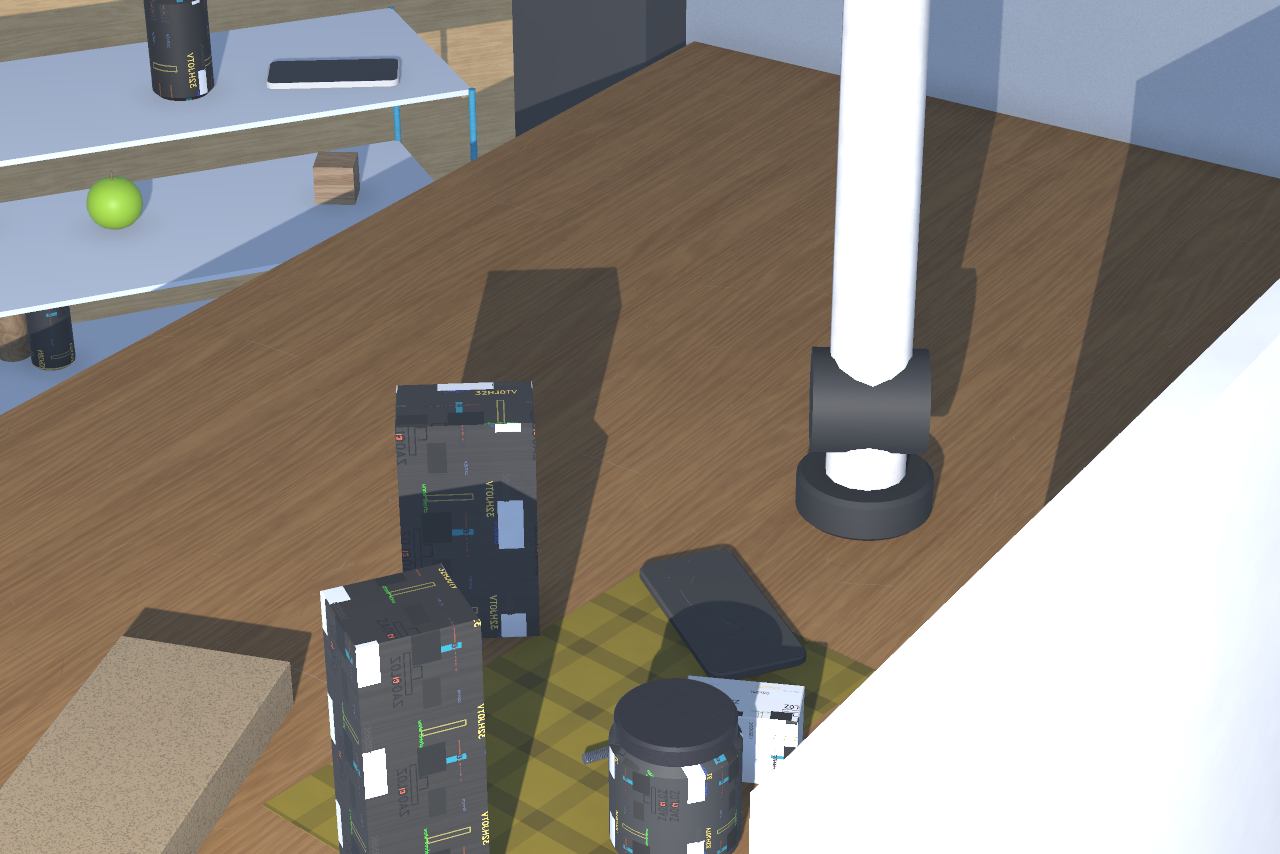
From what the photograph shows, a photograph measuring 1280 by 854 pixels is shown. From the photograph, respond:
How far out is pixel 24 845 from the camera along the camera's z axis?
1561mm

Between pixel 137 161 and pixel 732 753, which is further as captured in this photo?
pixel 137 161

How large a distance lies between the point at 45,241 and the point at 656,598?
1.32 meters

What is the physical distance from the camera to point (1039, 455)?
6.786 ft

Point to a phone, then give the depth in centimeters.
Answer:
[722, 615], 184.2 centimeters

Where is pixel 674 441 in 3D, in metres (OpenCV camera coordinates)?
(0.029, 0.012, 2.089)

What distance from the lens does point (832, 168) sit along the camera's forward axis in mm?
2593

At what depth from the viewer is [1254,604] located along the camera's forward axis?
3.676 ft

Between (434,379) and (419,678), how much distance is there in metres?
0.75

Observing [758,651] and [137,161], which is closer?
[758,651]

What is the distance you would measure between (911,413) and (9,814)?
0.74 m

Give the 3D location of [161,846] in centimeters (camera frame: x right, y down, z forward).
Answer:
(-30.1, 26.4, 156.0)

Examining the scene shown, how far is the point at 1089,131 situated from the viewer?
267.4 cm

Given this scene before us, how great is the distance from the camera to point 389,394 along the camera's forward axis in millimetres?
2161

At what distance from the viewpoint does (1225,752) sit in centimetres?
114.9

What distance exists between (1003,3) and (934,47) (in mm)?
104

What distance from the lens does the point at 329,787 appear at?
1.68 m

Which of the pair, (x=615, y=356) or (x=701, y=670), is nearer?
(x=701, y=670)
